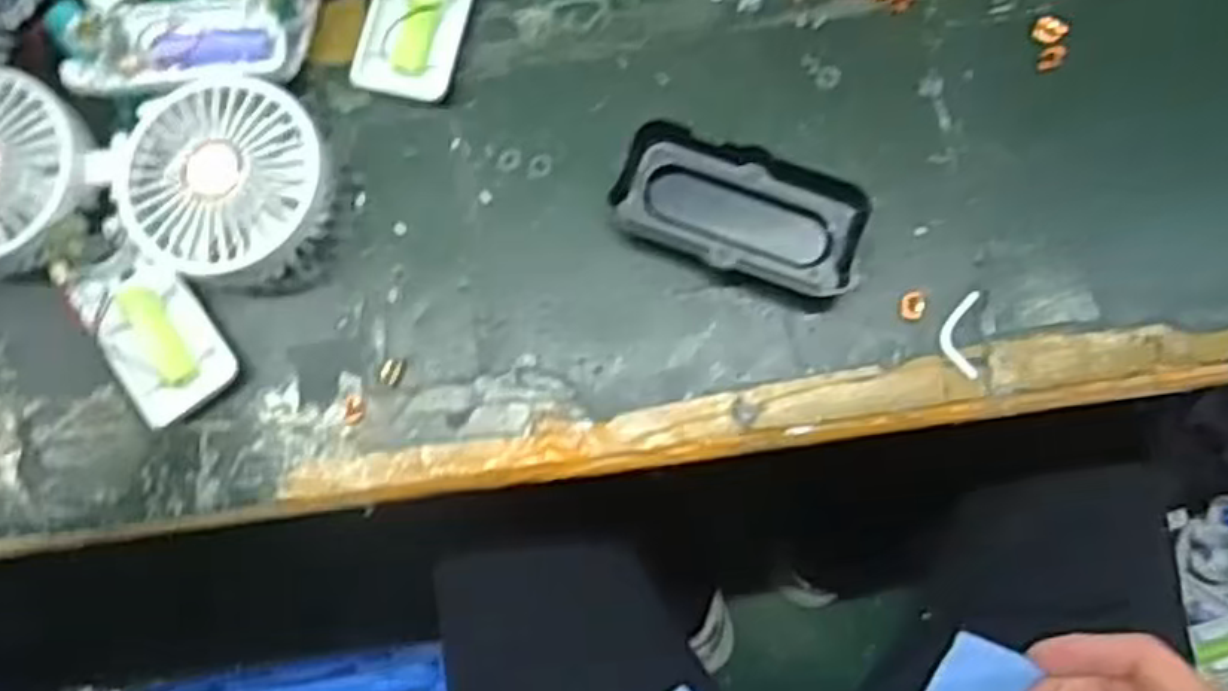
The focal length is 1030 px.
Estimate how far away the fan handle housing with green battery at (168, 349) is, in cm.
46.1
